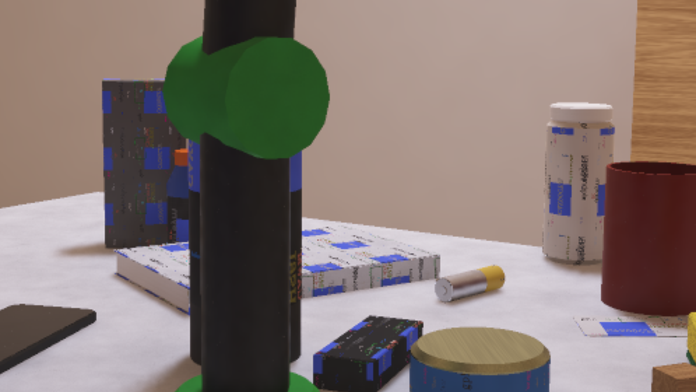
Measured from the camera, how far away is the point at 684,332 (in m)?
0.797

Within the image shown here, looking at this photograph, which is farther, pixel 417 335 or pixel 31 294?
pixel 31 294

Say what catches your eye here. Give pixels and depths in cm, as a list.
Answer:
- battery (468, 283): 88.9 cm
- box (366, 356): 66.7 cm

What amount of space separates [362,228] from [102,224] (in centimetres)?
29.2

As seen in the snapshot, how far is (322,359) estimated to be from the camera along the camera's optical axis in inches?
26.38

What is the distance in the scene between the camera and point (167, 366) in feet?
2.361

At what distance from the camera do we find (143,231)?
42.92 inches

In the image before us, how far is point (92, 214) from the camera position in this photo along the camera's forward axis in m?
1.276

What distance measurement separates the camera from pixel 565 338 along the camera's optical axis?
0.785 m

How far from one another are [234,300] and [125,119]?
568 mm

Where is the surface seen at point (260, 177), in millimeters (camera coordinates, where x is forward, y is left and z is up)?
(532, 43, 9)

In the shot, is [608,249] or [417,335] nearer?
[417,335]

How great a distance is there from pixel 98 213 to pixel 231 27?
80.7cm

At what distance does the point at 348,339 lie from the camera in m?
0.703

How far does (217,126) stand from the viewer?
0.518m

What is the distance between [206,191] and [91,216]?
0.762 m

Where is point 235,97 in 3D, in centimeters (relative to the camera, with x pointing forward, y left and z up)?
(50.6, 5.3, 4.7)
